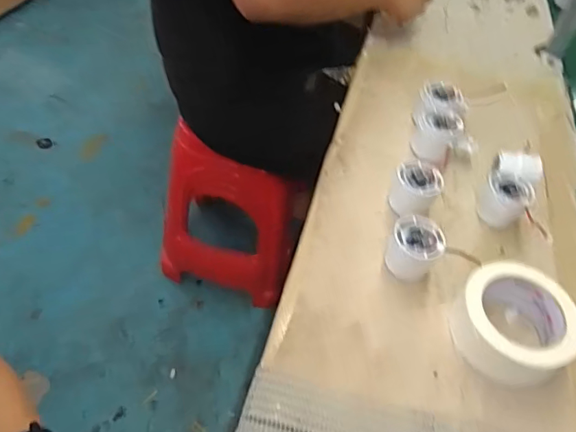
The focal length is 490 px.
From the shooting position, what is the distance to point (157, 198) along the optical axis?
1509 millimetres

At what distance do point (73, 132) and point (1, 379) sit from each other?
156.9 centimetres

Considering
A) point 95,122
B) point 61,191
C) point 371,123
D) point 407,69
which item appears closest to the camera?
point 371,123

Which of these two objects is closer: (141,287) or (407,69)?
(407,69)

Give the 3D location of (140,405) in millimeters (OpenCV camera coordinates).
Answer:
(-334, 429, 1119)

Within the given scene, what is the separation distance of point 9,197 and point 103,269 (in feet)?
1.496

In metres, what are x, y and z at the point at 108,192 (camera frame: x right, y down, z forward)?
(-0.565, -0.073, 1.562)

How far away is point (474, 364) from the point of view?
1.535 feet

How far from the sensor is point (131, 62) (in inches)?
80.00

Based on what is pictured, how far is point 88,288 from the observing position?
1340 millimetres

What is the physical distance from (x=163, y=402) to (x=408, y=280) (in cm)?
81.1

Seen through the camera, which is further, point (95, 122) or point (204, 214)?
point (95, 122)

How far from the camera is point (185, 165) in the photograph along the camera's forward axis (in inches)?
41.86

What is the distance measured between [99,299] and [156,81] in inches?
38.12

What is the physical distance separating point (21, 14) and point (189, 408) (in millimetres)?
1971

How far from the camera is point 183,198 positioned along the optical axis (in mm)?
1165

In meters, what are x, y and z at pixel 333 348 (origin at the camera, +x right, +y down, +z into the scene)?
(0.044, 0.126, 0.466)

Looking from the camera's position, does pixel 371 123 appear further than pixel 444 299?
Yes

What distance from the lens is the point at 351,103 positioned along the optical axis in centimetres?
71.8

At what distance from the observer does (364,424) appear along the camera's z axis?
422 millimetres

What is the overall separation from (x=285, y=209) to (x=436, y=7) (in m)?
0.485

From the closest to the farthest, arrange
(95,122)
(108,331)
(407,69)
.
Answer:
(407,69), (108,331), (95,122)

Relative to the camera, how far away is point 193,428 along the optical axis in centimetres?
106.4
